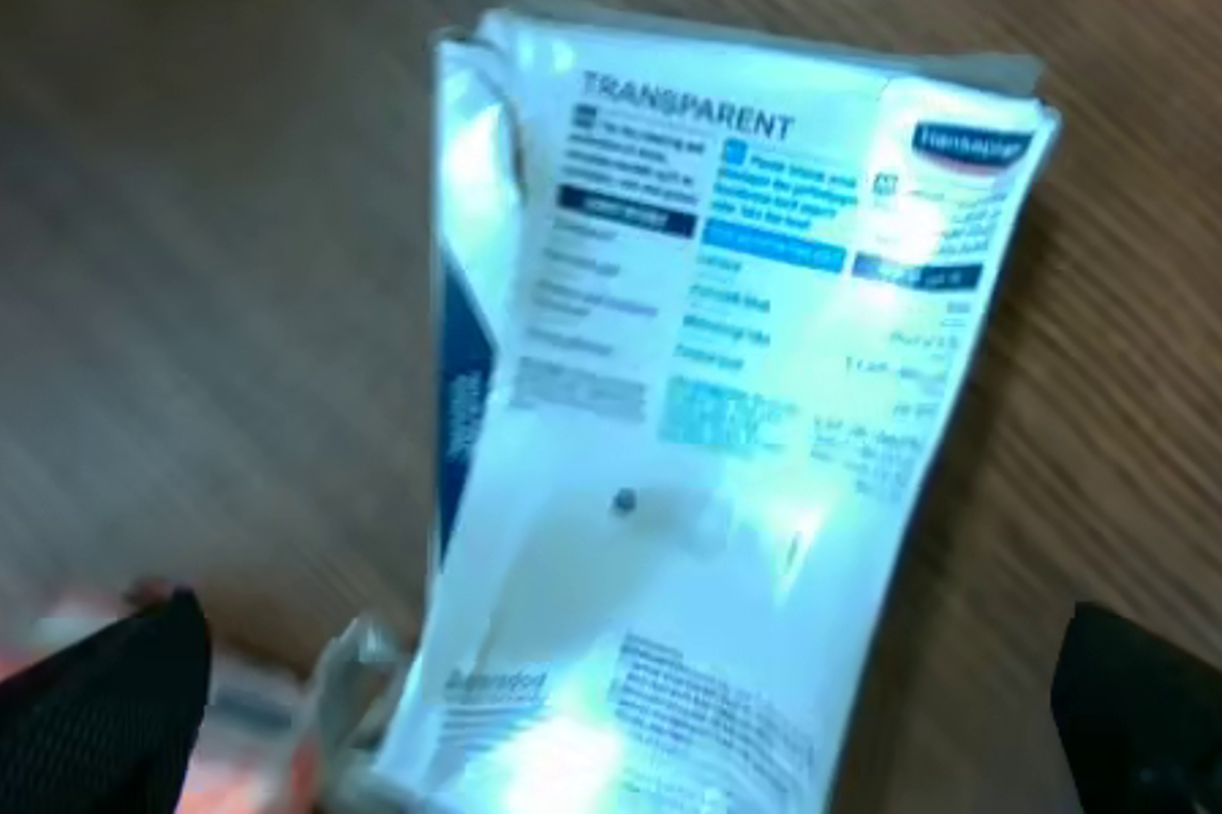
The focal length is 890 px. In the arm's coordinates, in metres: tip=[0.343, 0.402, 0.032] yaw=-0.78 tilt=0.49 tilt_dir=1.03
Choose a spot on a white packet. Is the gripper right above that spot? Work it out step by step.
White packet: pixel (708, 461)
Going straight down, the gripper lands at: (647, 600)
Gap right in the picture ≈ 0.008 m
Gap up in the picture ≈ 0.018 m
Picture right, in the arm's axes = (cos(yaw), sin(yaw)) = (cos(-0.78), sin(-0.78)) = (0.711, -0.703)
Picture up, in the arm's axes = (-sin(yaw), cos(yaw)) = (0.703, 0.711)
Move = gap right × picture right + gap up × picture up = 0.008 × (0.711, -0.703) + 0.018 × (0.703, 0.711) = (0.018, 0.007) m
Goal = tip + move = (0.343, 0.402) + (0.018, 0.007) = (0.361, 0.409) m
Distance to move = √(0.018² + 0.007²) = 0.019 m
Lined up (within 0.02 m)? 0.019 < 0.02, so yes
